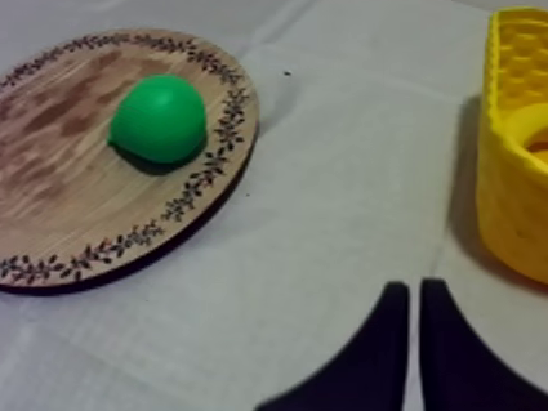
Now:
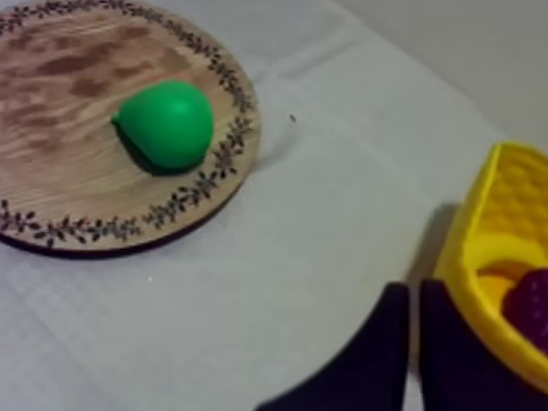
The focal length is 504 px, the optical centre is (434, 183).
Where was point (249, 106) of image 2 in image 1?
[238, 77]
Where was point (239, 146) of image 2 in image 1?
[239, 115]
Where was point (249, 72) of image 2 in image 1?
[229, 49]
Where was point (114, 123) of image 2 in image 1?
[110, 144]
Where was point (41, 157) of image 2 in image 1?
[50, 204]
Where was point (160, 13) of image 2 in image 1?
[125, 33]
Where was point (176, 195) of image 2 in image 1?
[188, 183]
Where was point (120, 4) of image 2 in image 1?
[85, 41]
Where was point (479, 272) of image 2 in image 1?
[526, 151]
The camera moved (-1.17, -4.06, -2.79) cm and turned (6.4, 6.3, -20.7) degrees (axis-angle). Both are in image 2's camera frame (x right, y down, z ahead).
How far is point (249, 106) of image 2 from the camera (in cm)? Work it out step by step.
In image 1: (238, 77)
Lens distortion: too large to triangulate
Depth by eye ≈ 42.1 cm
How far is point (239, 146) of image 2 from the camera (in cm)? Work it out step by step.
In image 1: (239, 115)
Lens distortion: too large to triangulate
Depth by eye ≈ 38.5 cm
